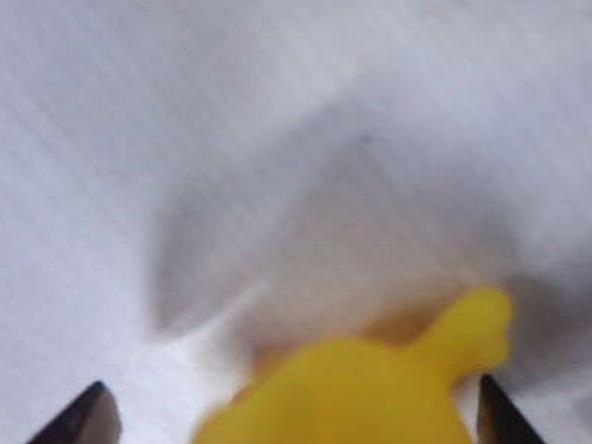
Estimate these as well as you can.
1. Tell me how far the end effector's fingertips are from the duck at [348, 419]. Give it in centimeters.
1.3
